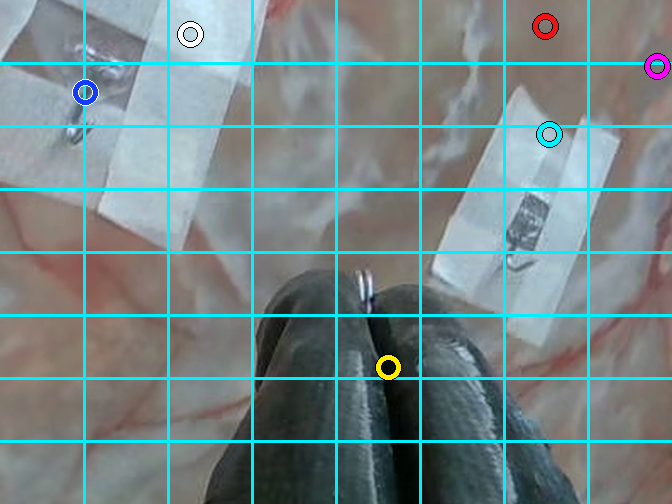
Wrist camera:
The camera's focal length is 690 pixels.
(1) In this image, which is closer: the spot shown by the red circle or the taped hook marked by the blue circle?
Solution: That would be the taped hook marked by the blue circle.
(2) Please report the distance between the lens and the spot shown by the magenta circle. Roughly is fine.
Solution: Looks like 315 mm.
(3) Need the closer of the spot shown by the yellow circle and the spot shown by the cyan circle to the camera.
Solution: It looks like the spot shown by the yellow circle is nearer.
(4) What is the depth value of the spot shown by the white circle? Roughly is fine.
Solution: Around 195 mm.
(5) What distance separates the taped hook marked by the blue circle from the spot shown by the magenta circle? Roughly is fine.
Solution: Looks like 254 mm.
